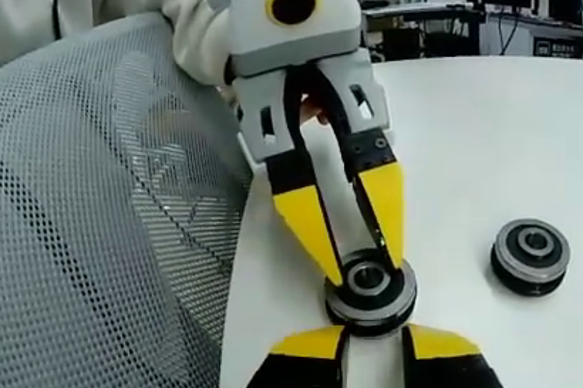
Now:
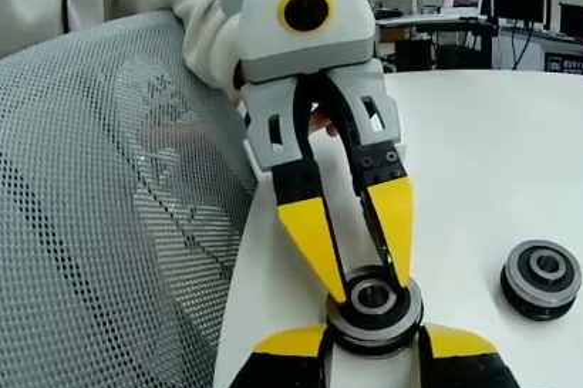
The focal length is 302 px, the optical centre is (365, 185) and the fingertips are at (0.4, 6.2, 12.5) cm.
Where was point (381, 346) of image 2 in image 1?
[377, 326]
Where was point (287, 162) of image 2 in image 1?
[281, 153]
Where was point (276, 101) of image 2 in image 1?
[267, 93]
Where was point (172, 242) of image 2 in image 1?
[171, 239]
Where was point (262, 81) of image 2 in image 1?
[252, 75]
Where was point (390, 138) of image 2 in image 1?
[379, 125]
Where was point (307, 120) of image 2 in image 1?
[298, 110]
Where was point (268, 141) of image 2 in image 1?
[260, 133]
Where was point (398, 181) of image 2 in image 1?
[388, 166]
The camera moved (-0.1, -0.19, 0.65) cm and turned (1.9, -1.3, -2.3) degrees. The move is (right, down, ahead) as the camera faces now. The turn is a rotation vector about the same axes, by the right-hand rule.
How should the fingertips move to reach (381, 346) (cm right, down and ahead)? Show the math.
In image 1: (377, 326)
Lens distortion: too large to triangulate
Depth ≈ 10.9 cm
Right of the camera ≈ 0.6 cm
Down from the camera ≈ 6.5 cm
Offset = (right, down, depth) − fingertips = (0.6, 6.5, 10.9) − (0.4, 6.2, 12.5) = (0.2, 0.3, -1.6) cm
Would the fingertips close on that exact spot? yes
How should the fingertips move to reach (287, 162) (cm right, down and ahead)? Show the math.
In image 1: (281, 153)
Lens distortion: small
With the camera's turn undone = (281, 153) rotated by (-1.9, 1.3, 2.3) degrees = (290, 160)
Disparity in x = 290 − 287 = 3 px, too small to triangulate
Depth ≈ 13.9 cm
Right of the camera = (x − centre x) × depth ÷ focal length = (287 − 365) × 13.9 ÷ 302 = -3.6 cm
Down from the camera = (y − centre y) × depth ÷ focal length = (162 − 185) × 13.9 ÷ 302 = -1.1 cm
Offset = (right, down, depth) − fingertips = (-3.6, -1.1, 13.9) − (0.4, 6.2, 12.5) = (-4.0, -7.3, 1.4) cm
Would the fingertips close on that exact spot? no
